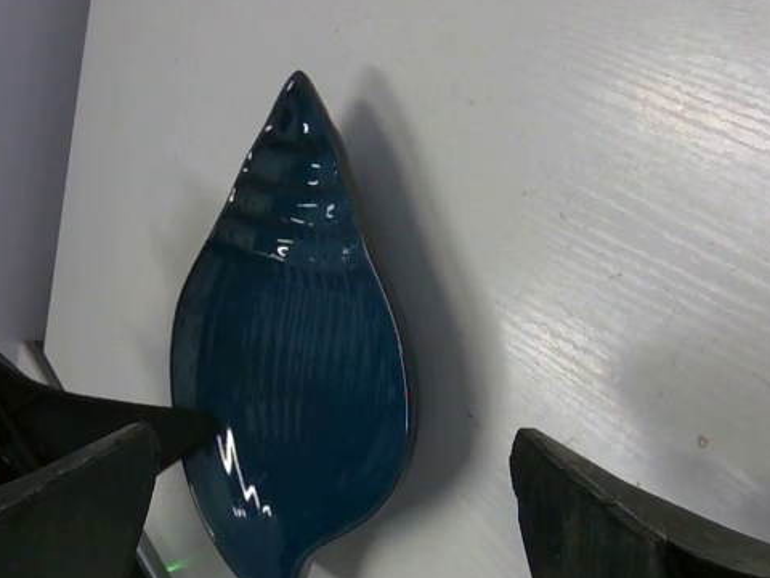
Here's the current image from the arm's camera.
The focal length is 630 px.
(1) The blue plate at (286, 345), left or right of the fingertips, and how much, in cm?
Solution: left by 2.5cm
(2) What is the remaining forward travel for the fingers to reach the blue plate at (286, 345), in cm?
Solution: 9.8cm
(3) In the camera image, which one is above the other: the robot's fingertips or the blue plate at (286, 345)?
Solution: the blue plate at (286, 345)
